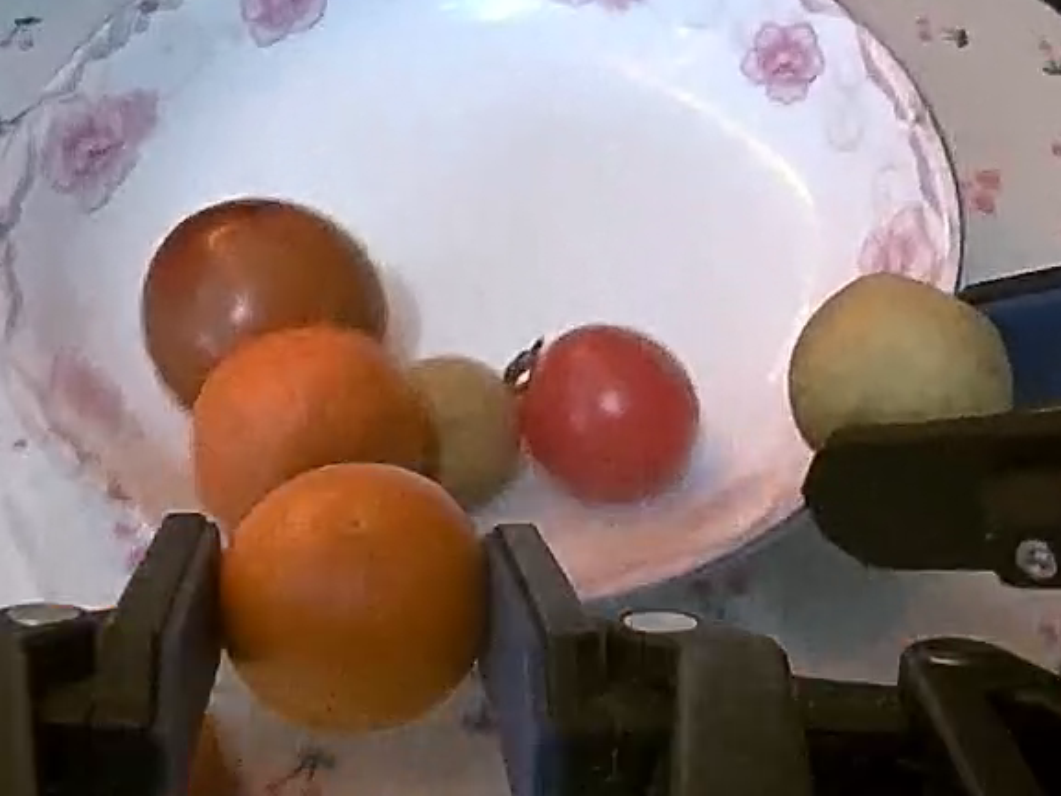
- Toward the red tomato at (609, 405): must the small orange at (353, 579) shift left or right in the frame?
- right
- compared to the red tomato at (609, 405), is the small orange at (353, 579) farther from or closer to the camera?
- closer
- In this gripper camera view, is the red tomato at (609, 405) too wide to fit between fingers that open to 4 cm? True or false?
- false
